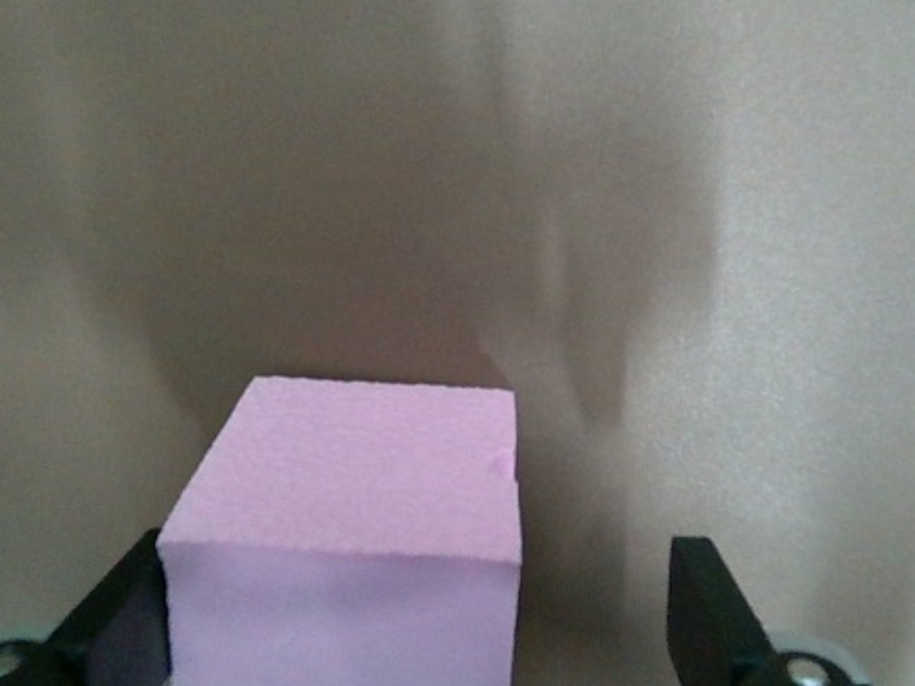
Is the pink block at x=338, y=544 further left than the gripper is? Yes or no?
Yes
